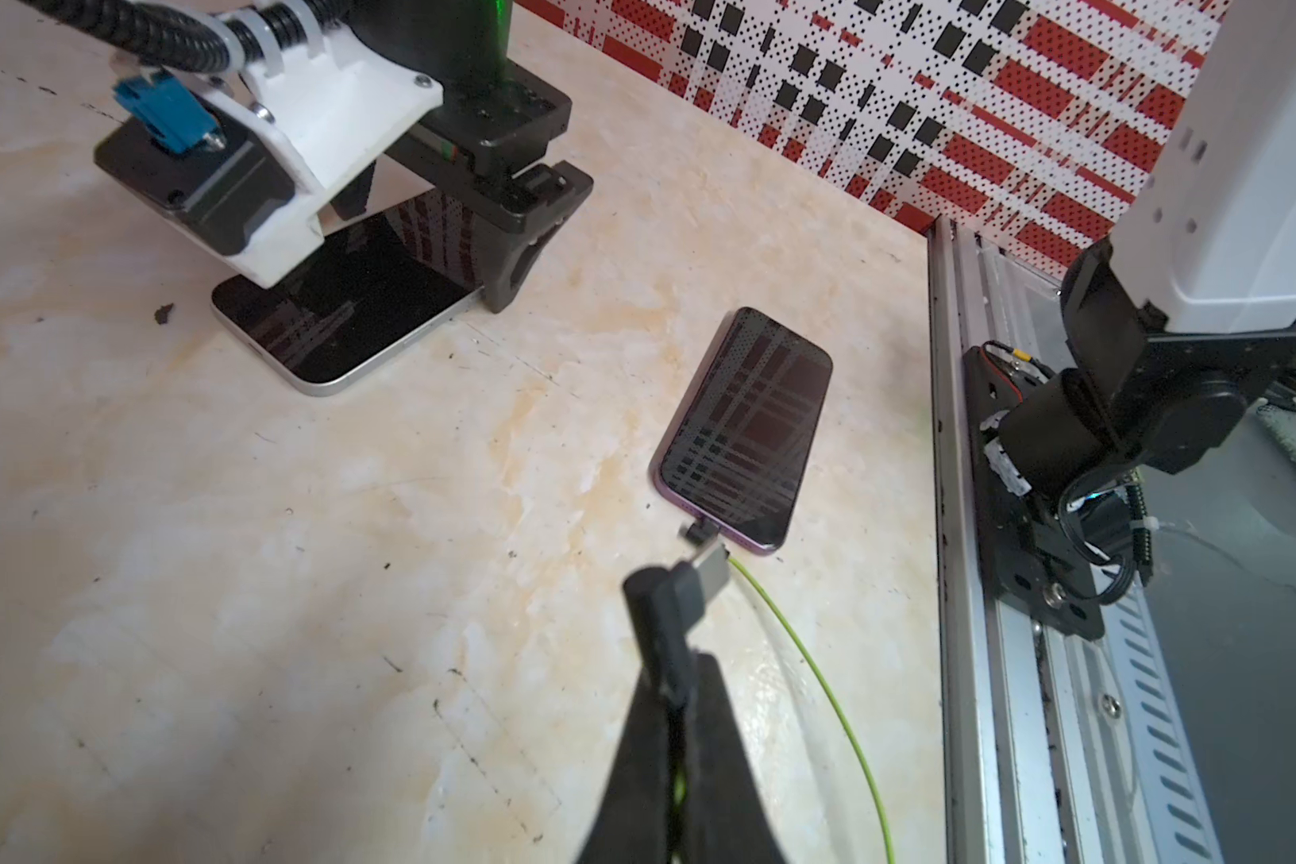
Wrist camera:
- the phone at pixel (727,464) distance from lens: 276 millimetres.
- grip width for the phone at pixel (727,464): 74 millimetres.
